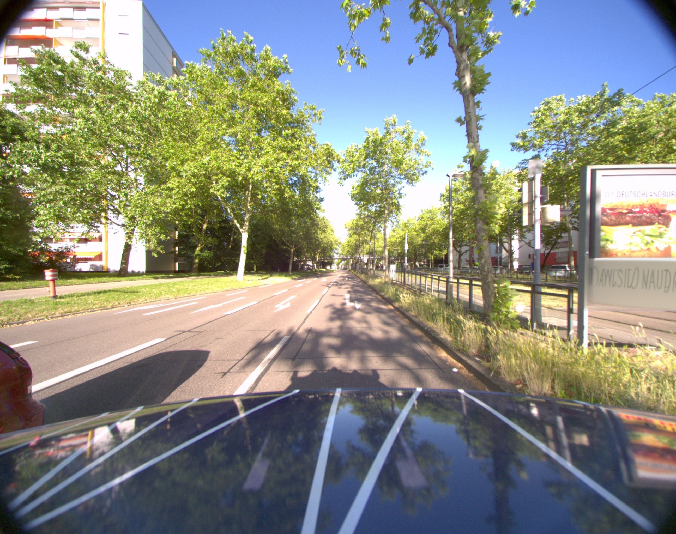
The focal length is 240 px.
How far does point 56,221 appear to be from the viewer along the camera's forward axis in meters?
13.3

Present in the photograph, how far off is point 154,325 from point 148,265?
35864mm

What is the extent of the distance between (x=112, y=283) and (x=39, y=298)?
7.06 metres

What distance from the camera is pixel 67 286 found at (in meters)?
14.6

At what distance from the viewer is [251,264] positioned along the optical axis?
1757 inches

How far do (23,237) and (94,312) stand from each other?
11.7 meters

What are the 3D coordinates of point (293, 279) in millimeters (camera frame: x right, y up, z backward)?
(-6341, -1377, -32943)

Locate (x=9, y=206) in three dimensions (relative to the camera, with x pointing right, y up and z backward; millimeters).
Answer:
(-19138, 3638, -13760)

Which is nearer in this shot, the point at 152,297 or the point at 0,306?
the point at 0,306

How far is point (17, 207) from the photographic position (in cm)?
1400

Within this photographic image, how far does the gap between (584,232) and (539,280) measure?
2.64 metres

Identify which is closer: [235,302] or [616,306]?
[616,306]

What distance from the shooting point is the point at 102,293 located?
12012 mm

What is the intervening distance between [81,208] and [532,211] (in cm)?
2286

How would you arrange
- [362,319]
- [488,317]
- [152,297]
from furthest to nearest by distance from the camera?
[152,297] > [362,319] > [488,317]

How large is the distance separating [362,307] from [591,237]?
7181 millimetres

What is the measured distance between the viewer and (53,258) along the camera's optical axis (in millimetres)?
17237

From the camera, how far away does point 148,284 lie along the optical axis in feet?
55.3

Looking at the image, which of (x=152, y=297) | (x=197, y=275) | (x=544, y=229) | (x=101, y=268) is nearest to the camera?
(x=544, y=229)

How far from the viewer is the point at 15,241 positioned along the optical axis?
14114 millimetres

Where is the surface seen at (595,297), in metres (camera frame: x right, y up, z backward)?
(3.42, -0.37, -3.18)

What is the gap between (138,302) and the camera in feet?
37.3

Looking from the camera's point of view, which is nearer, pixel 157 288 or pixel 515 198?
pixel 157 288
